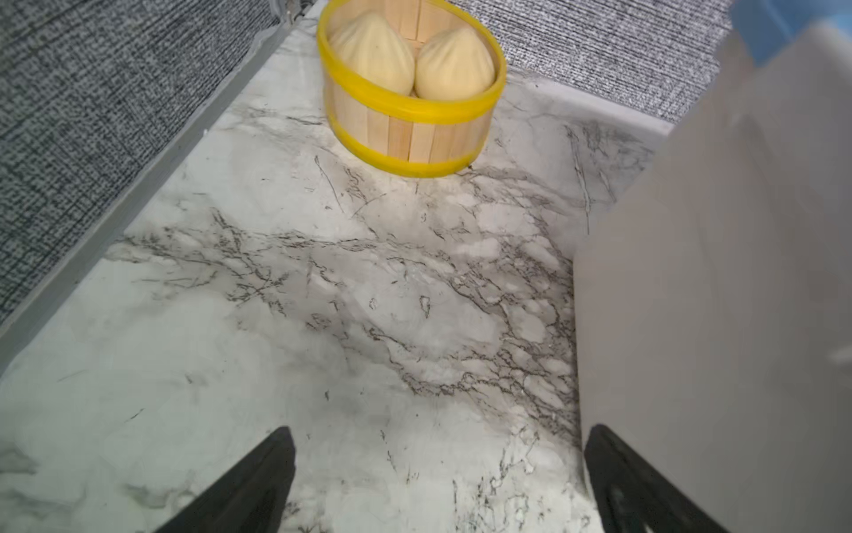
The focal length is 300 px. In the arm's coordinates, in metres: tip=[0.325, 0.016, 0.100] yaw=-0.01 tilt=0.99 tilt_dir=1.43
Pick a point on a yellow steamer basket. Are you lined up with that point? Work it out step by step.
Yellow steamer basket: pixel (415, 137)
Going straight down, the gripper lands at: (402, 449)
Error right in the image ≈ -0.004 m
Error up in the image ≈ 0.205 m
Image right, in the arm's axes = (cos(yaw), sin(yaw)) = (cos(-0.01), sin(-0.01)) = (1.000, -0.010)
Image up, in the arm's axes = (-sin(yaw), cos(yaw)) = (0.010, 1.000)
Move = error right × image right + error up × image up = -0.004 × (1.000, -0.010) + 0.205 × (0.010, 1.000) = (-0.002, 0.205) m
Goal = tip + move = (0.325, 0.016) + (-0.002, 0.205) = (0.323, 0.221) m
Distance to move = √((-0.002)² + 0.205²) = 0.205 m
Lined up (within 0.02 m)? 0.205 ≥ 0.02, so no
